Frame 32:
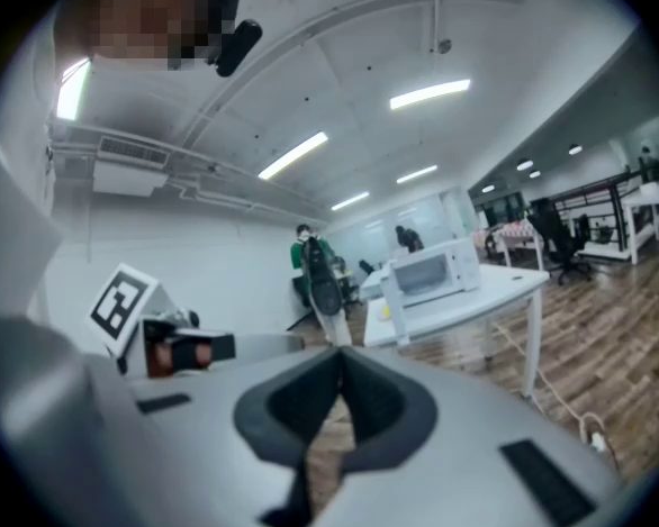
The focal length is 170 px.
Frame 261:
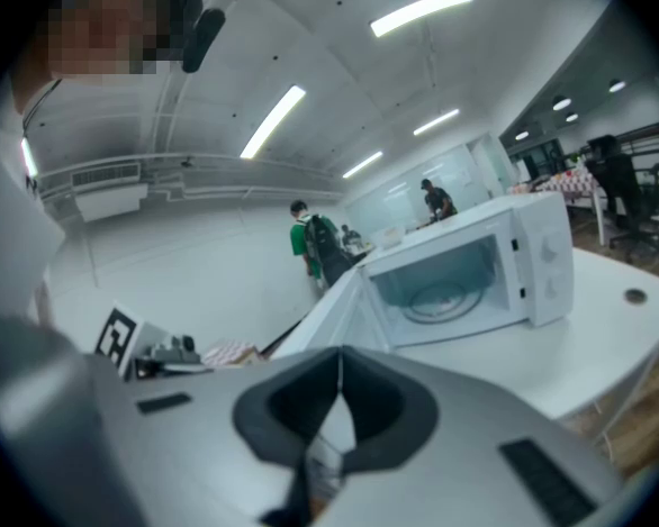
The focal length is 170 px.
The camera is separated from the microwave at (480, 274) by 1.3 feet.
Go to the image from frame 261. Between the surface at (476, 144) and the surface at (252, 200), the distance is 19.6 feet.
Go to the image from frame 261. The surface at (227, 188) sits 8.2 feet from the camera.
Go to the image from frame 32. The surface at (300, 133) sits 9.2 feet from the camera.
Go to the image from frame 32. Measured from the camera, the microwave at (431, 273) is 3.2 feet away.
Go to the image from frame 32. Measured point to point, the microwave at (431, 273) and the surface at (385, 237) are 16.2 feet apart.
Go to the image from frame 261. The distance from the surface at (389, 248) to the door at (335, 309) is 0.7 feet.
